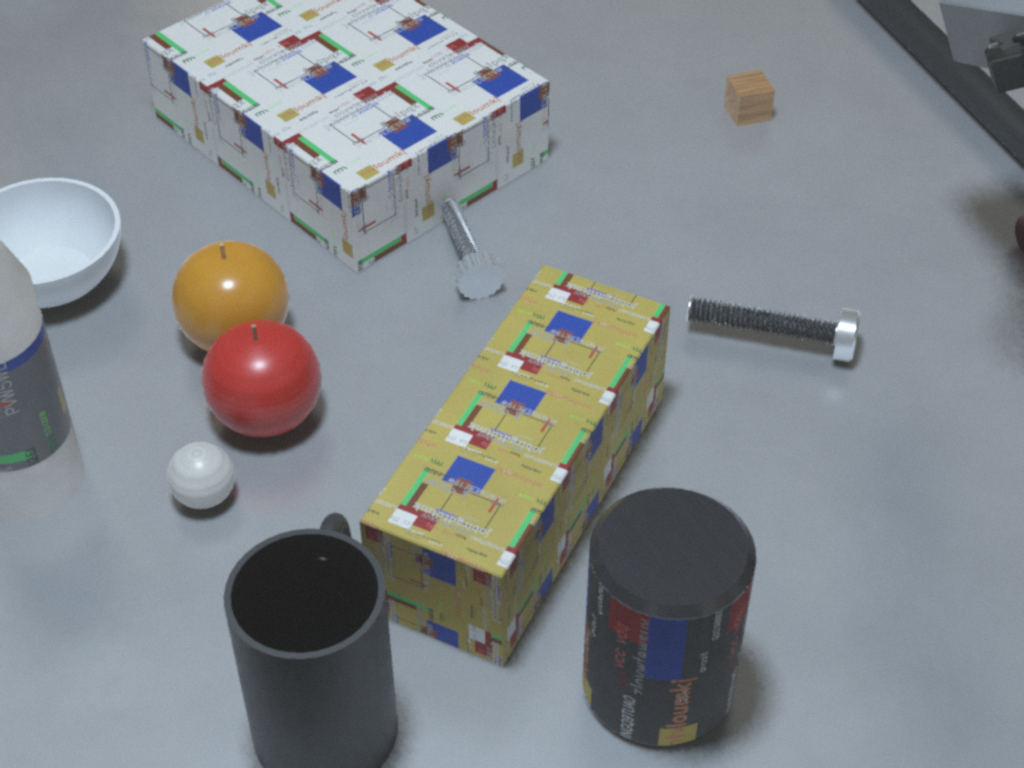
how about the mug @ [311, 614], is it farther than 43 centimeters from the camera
yes

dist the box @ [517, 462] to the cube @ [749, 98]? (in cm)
That's roughly 40 centimeters.

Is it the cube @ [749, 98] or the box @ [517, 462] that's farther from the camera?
The cube lies farther out.

